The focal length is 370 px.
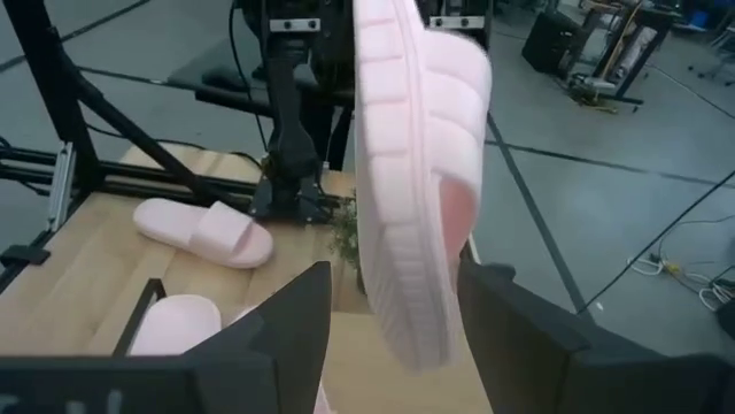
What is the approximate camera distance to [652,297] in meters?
1.961

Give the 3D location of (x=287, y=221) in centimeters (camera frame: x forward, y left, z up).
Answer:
(74.6, 15.3, -2.3)

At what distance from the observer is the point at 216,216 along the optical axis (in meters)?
0.637

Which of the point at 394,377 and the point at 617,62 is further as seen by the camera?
the point at 617,62

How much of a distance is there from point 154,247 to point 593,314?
1.937 meters

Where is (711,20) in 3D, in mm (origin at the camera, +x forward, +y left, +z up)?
(4001, -3749, 2046)

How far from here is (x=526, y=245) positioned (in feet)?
6.934

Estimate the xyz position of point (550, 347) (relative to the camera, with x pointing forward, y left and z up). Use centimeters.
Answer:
(6.4, -3.2, -2.4)

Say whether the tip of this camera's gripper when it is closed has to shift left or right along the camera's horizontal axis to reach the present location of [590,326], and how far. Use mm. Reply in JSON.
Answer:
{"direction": "right", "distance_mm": 31}

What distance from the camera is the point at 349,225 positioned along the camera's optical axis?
1.746 ft

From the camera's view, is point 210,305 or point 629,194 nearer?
point 210,305

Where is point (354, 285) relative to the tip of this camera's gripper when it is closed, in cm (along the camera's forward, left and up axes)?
(54.9, 2.8, -11.5)

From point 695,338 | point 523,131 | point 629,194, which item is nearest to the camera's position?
point 695,338

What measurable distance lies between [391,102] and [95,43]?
3930 mm

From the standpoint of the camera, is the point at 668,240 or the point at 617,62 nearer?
the point at 668,240

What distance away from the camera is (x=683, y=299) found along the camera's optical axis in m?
1.981

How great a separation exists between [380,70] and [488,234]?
7.012 ft

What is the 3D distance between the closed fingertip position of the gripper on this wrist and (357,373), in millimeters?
333

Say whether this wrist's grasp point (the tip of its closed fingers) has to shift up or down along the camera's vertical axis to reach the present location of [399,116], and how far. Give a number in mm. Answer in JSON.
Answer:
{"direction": "up", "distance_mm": 48}

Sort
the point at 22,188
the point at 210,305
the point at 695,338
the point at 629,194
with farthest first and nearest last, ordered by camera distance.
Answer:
the point at 629,194, the point at 695,338, the point at 22,188, the point at 210,305

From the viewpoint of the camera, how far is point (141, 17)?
3.667 m

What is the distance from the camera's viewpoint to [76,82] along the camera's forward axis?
576 millimetres

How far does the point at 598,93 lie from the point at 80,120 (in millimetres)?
4649

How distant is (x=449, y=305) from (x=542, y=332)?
0.237 feet

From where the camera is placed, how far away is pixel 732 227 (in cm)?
261.0

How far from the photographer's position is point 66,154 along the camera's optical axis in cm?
64.2

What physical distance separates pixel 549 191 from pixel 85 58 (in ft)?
11.803
